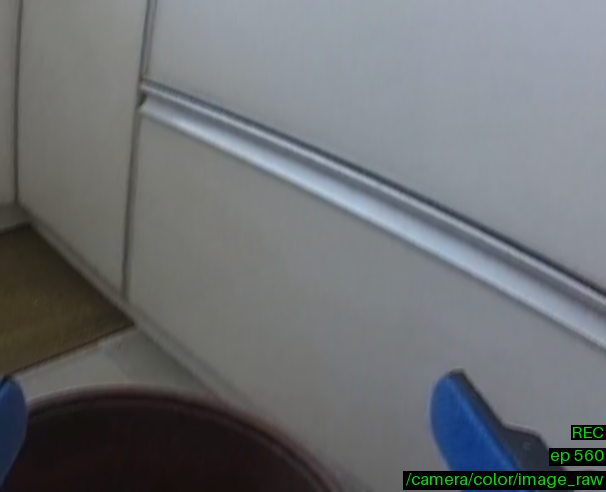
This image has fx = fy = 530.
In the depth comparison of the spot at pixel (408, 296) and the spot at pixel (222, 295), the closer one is the spot at pixel (408, 296).
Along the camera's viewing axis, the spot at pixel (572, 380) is 36.8 cm out.
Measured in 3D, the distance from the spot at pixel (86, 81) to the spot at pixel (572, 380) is 68.9 cm.
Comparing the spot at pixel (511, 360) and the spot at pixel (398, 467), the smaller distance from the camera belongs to the spot at pixel (511, 360).
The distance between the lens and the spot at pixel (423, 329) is 44.5 cm.
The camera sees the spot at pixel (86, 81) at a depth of 67.7 cm.
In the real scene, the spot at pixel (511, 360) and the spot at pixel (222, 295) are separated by 33.6 cm, point to point.
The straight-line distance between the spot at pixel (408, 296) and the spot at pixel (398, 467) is 18.8 cm.
